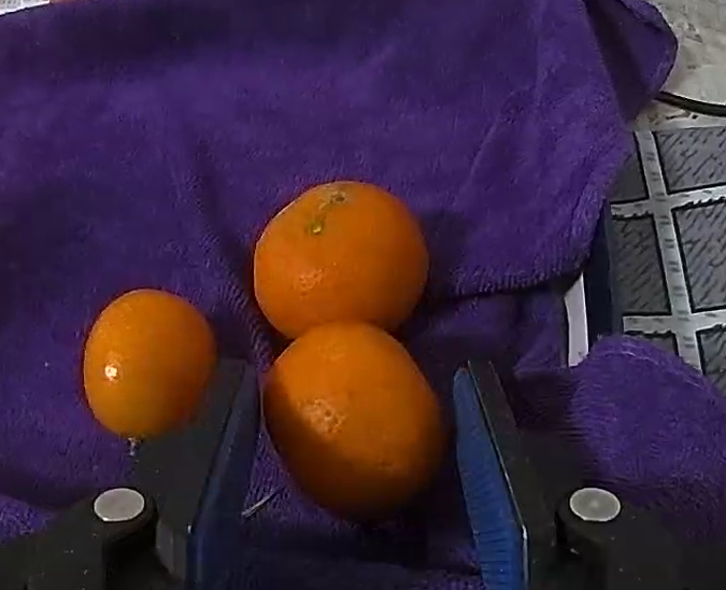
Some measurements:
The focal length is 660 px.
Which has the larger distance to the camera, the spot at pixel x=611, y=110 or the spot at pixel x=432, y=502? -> The spot at pixel x=611, y=110.
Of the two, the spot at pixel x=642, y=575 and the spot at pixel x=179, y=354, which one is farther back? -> The spot at pixel x=179, y=354.
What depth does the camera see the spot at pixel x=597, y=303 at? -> 13.6cm.
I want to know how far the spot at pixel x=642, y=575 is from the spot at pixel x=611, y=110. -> 12.0cm.
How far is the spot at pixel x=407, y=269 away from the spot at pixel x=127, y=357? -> 6.5cm.
